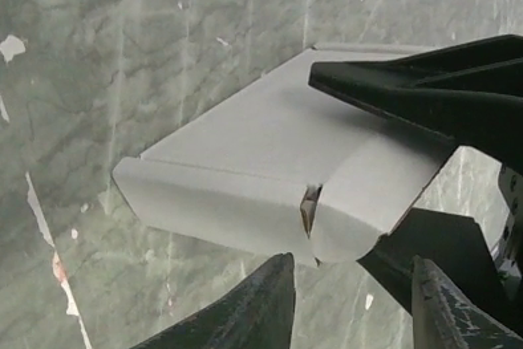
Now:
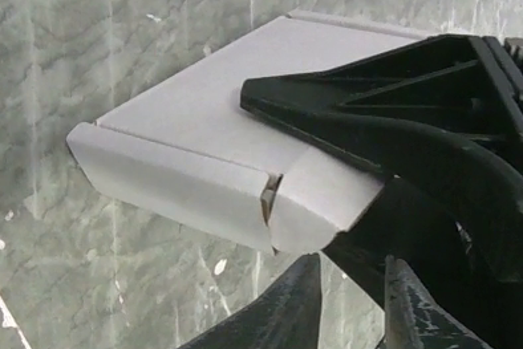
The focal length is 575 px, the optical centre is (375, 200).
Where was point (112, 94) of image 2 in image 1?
[181, 107]
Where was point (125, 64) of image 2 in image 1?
[195, 80]
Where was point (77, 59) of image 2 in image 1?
[156, 71]
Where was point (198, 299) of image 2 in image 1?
hidden
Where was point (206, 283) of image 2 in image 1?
hidden
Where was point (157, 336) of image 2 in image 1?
hidden
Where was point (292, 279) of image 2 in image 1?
on the gripper
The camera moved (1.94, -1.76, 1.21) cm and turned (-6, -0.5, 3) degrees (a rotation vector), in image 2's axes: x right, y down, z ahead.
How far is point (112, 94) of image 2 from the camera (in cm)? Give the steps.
Same point in image 1: (181, 107)
Lens distortion: small
With the camera's turn undone = (181, 107) rotated by (6, 0.5, -3) degrees = (176, 55)
Disparity in x = 176 − 112 = 64 px
Pixels from centre = 176 − 375 = -199 px
Depth = (focal length × move right − pixels from centre × move ahead) ÷ disparity = (575 × 1.94 − (-199) × 1.21) ÷ 64 = (1115.5 − (-240.79)) ÷ 64 = 1356.29 ÷ 64 = 21.2 cm
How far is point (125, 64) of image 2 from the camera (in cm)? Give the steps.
Same point in image 1: (195, 80)
Lens distortion: small
With the camera's turn undone = (195, 80) rotated by (6, 0.5, -3) degrees = (188, 26)
Disparity in x = 188 − 125 = 63 px
Pixels from centre = 188 − 375 = -187 px
Depth = (focal length × move right − pixels from centre × move ahead) ÷ disparity = (575 × 1.94 − (-187) × 1.21) ÷ 63 = (1115.5 − (-226.27)) ÷ 63 = 1341.77 ÷ 63 = 21.3 cm
